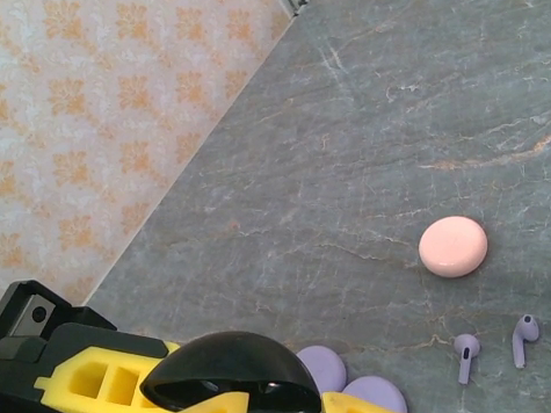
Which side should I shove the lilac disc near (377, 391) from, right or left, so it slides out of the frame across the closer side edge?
Left
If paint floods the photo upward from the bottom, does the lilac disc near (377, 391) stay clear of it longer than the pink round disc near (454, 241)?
No
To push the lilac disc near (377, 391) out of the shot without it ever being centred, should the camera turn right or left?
Left
